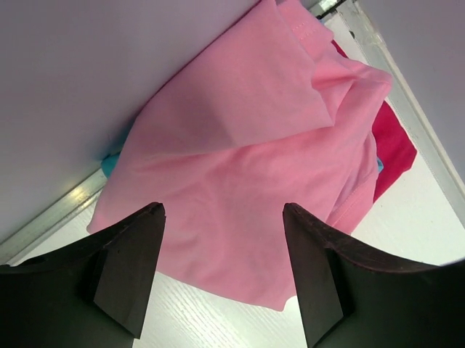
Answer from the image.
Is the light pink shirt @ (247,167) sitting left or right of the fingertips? Right
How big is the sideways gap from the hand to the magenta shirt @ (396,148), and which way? 19.2 centimeters to the right
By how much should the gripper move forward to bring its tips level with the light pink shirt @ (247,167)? Around 7.4 centimeters
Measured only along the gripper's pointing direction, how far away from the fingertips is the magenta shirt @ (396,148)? Around 14.8 centimeters
